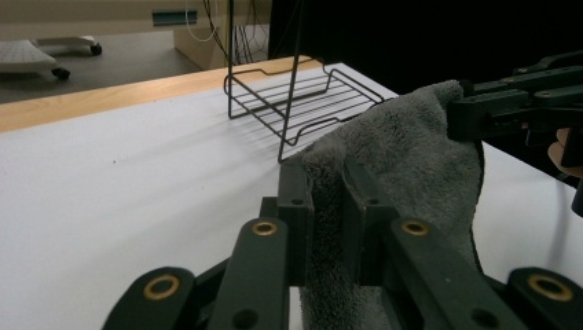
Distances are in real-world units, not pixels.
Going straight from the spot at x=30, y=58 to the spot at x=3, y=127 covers 1.450 meters.
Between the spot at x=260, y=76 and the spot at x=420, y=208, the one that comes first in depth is the spot at x=420, y=208.
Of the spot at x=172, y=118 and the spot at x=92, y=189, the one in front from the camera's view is the spot at x=92, y=189.
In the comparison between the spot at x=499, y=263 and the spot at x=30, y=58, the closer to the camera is the spot at x=499, y=263.
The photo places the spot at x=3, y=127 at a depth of 0.338 meters.
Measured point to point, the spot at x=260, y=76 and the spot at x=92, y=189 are 0.350 meters apart.
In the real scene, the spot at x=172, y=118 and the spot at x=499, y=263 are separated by 0.402 meters, point to point.
